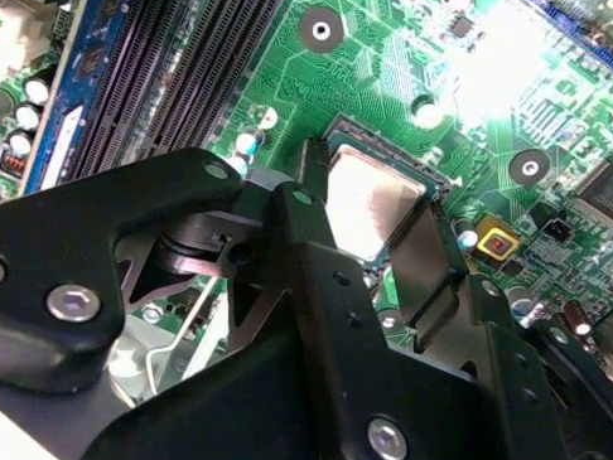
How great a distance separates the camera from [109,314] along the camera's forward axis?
6.7cm

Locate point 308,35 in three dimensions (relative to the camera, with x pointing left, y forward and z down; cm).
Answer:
(-0.1, 13.3, -5.2)

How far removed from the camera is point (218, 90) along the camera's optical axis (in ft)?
0.459

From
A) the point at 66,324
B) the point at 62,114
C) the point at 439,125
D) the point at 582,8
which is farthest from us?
the point at 439,125

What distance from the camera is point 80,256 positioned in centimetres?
7.4

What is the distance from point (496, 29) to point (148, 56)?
0.092 m

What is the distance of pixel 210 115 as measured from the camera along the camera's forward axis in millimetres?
142

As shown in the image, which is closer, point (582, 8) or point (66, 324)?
point (66, 324)

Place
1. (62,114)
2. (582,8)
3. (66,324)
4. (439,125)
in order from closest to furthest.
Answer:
(66,324)
(582,8)
(62,114)
(439,125)

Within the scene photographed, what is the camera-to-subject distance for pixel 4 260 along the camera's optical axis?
68mm

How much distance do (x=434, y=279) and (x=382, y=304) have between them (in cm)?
5.6

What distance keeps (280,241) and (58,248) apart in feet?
0.135

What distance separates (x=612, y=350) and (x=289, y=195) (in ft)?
0.445

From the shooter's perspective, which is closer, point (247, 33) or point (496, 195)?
point (247, 33)

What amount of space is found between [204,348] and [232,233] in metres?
0.087

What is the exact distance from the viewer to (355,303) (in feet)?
0.279

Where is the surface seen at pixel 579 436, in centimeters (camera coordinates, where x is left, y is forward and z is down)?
(-5.8, 10.2, 4.4)

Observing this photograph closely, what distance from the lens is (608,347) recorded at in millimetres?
171

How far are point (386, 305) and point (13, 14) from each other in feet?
0.455

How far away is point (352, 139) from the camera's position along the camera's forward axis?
0.145m

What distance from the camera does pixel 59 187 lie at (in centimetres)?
8.4

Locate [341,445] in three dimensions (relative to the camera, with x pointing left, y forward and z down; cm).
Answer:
(-0.4, 6.1, 2.7)

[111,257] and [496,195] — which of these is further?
[496,195]
